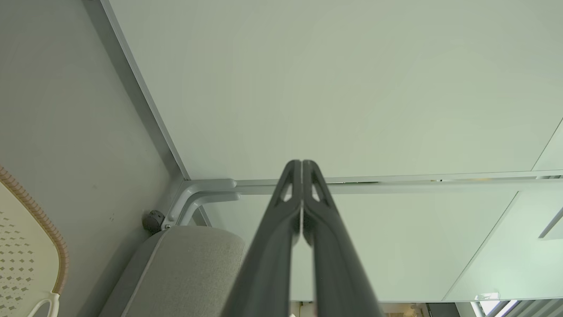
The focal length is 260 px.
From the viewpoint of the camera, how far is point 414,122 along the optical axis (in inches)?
26.60

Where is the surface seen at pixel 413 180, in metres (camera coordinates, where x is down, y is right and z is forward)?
(0.071, 0.424, 0.816)

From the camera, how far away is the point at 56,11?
494 mm

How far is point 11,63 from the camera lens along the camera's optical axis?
16.48 inches

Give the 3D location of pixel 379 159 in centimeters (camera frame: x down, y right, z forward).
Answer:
(0.4, 29.6, 77.3)

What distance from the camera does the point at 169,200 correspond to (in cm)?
87.5

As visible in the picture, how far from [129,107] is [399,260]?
3.790 ft

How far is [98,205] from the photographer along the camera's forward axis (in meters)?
0.593

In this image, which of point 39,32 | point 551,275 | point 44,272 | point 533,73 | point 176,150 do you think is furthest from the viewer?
point 551,275

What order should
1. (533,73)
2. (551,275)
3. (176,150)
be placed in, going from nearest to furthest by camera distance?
(533,73), (176,150), (551,275)

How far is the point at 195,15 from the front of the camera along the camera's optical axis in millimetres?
544

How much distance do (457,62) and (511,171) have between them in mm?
454

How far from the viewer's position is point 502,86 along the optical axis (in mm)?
577

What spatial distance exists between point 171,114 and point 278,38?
36.0 cm

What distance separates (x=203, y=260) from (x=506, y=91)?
820 mm

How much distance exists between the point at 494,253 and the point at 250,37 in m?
1.258

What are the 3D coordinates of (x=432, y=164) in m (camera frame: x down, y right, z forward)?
(0.019, 0.460, 0.765)

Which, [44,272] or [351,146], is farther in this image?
[351,146]

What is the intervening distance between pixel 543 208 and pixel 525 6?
74.3 cm

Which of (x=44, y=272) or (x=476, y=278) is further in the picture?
(x=476, y=278)

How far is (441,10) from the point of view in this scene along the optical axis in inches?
19.49

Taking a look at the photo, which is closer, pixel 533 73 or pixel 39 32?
pixel 39 32

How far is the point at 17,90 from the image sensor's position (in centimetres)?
42.9
